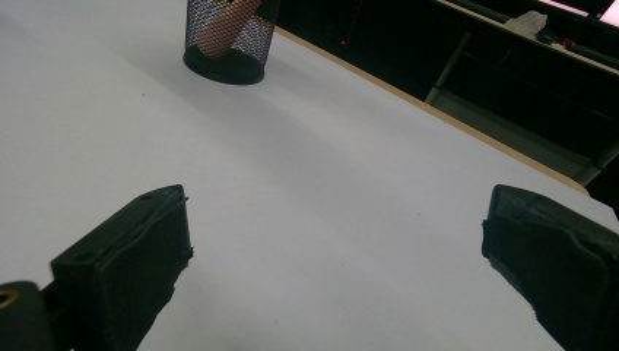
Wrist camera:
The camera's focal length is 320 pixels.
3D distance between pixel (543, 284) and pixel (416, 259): 13.6 centimetres
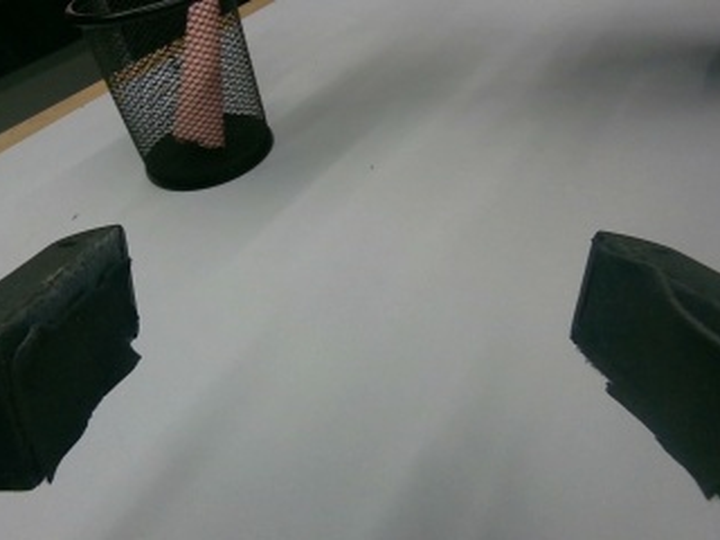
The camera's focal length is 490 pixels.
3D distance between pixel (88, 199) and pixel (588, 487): 29.4 centimetres
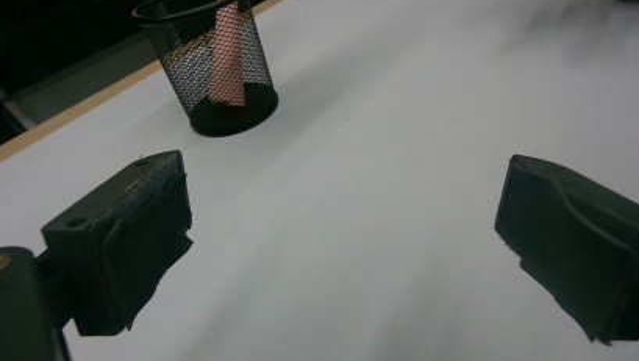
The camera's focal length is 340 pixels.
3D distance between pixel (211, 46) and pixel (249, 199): 11.5 centimetres
